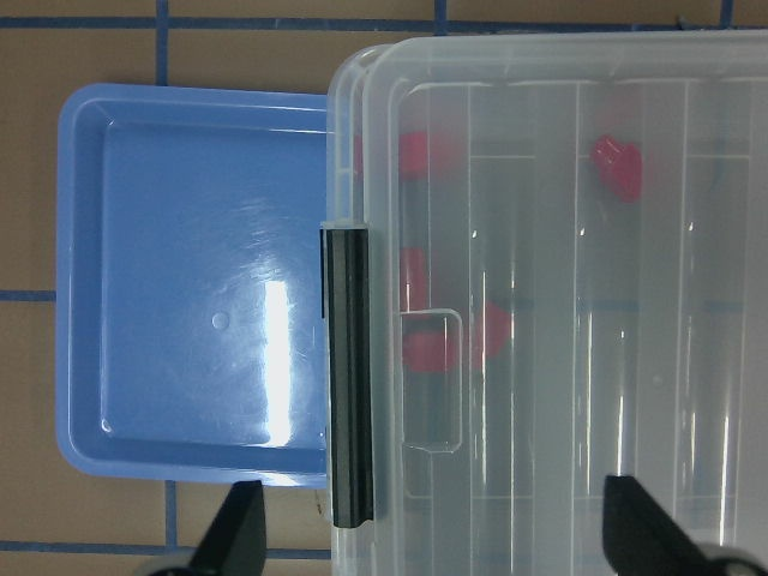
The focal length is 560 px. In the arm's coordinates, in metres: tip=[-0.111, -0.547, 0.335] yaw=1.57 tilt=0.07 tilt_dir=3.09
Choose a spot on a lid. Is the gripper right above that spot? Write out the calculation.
Lid: pixel (190, 347)
Going straight down, the gripper lands at: (403, 338)
Error right in the image ≈ -0.187 m
Error up in the image ≈ -0.003 m
Image right, in the arm's axes = (cos(yaw), sin(yaw)) = (cos(1.57), sin(1.57)) = (0.001, 1.000)
Image up, in the arm's axes = (-sin(yaw), cos(yaw)) = (-1.000, 0.001)
Move = error right × image right + error up × image up = -0.187 × (0.001, 1.000) + (-0.003) × (-1.000, 0.001) = (0.003, -0.187) m
Goal = tip + move = (-0.111, -0.547) + (0.003, -0.187) = (-0.108, -0.734) m
Distance to move = √(0.003² + (-0.187)²) = 0.187 m
Lined up (within 0.02 m)? 0.187 ≥ 0.02, so no
